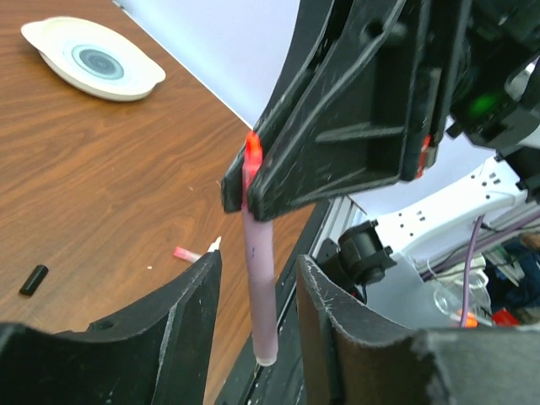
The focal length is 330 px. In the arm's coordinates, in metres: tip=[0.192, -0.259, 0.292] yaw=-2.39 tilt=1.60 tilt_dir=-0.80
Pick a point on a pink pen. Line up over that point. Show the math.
Pink pen: at (257, 232)
Going straight down, the gripper lands at: (257, 259)
Gap right in the picture ≈ -0.015 m
Gap up in the picture ≈ -0.007 m (measured in the arm's xy plane; from this camera angle, the point appears above the landing spot)
Picture right, in the arm's axes = (cos(yaw), sin(yaw)) = (cos(-2.39), sin(-2.39)) = (-0.731, -0.683)
Picture up, in the arm's axes = (-sin(yaw), cos(yaw)) = (0.683, -0.731)
Move = gap right × picture right + gap up × picture up = -0.015 × (-0.731, -0.683) + (-0.007) × (0.683, -0.731) = (0.006, 0.015) m
New position = tip + move = (0.192, -0.259) + (0.006, 0.015) = (0.198, -0.244) m
Distance to move = √(0.006² + 0.015²) = 0.016 m
Already lined up (within 0.02 m)? 0.016 < 0.02, so yes
